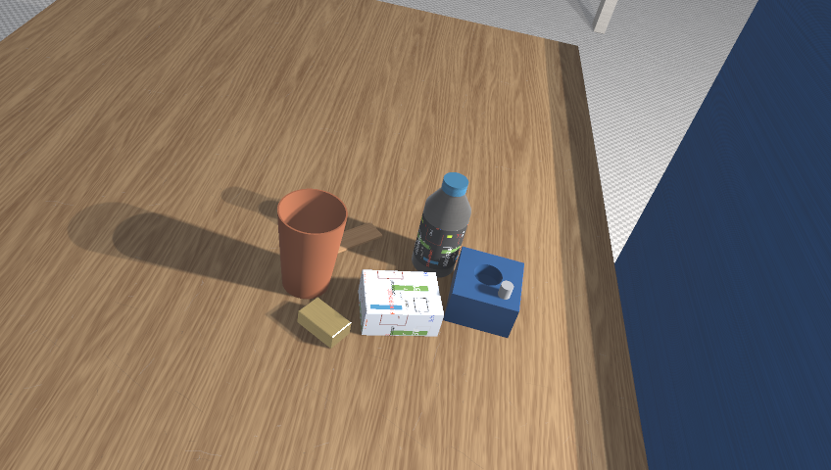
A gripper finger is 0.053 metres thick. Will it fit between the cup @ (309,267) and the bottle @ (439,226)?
yes
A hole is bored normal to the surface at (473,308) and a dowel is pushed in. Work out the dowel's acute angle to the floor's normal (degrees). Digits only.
90
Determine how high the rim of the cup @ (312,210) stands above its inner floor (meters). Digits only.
0.111
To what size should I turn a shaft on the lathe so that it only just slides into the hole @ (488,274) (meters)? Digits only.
0.035
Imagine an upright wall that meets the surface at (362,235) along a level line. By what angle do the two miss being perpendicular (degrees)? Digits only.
0
